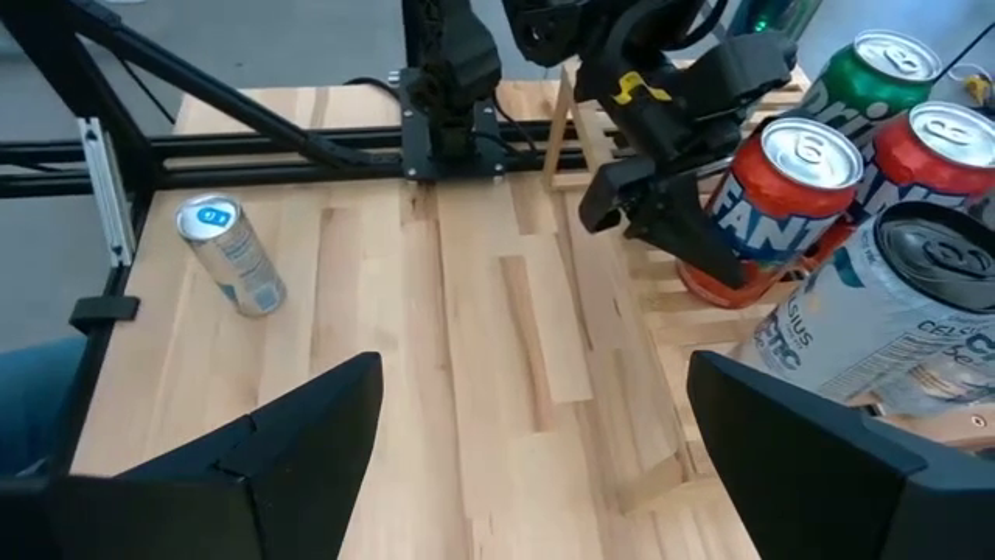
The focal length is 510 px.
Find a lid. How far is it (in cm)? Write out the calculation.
Location: (813, 154)
Opposite edges: (764, 129), (858, 177)
Apparent size = sqrt((858 - 764)**2 + (177 - 129)**2) = 106 px
Real size ~ 5.4 cm
Distance from the camera = focal length * real size / apparent size = 510 * 5.4 / 106 = 26.0 cm
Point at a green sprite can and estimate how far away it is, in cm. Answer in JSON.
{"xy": [879, 75], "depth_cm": 31.7}
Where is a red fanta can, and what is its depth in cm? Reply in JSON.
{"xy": [782, 196], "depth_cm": 26.3}
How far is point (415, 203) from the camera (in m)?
0.607
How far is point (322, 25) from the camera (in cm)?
210.9
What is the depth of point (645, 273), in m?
0.370
